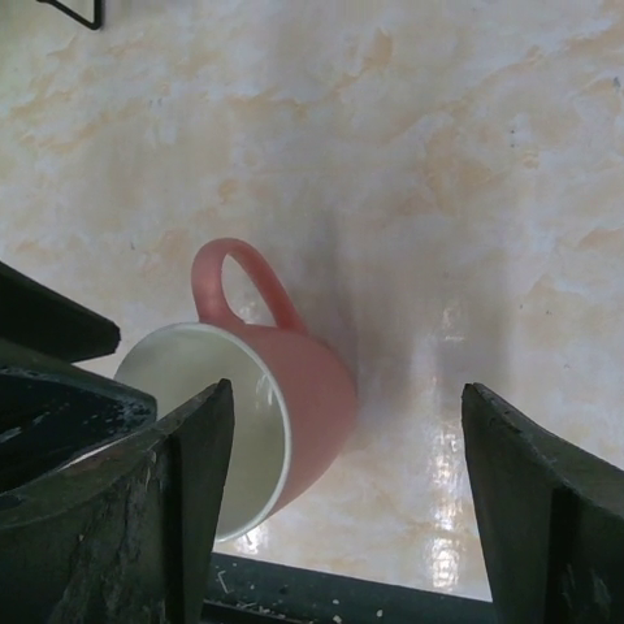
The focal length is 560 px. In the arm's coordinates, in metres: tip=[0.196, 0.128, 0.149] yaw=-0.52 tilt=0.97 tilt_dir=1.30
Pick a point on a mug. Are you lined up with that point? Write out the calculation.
Mug: at (290, 377)
Going straight down, the gripper lands at: (446, 373)
Gap right in the image: about -0.041 m
Gap up in the image: about 0.001 m
Image right, in the arm's axes = (cos(yaw), sin(yaw)) = (cos(-0.52), sin(-0.52)) = (0.868, -0.497)
Image up, in the arm's axes = (-sin(yaw), cos(yaw)) = (0.497, 0.868)
Move = gap right * image right + gap up * image up = -0.041 * (0.868, -0.497) + 0.001 * (0.497, 0.868) = (-0.035, 0.021) m
New position = tip + move = (0.196, 0.128) + (-0.035, 0.021) = (0.161, 0.149) m
Distance to move = sqrt((-0.035)^2 + 0.021^2) = 0.041 m
Lined up (within 0.02 m)? 0.041 >= 0.02, so no
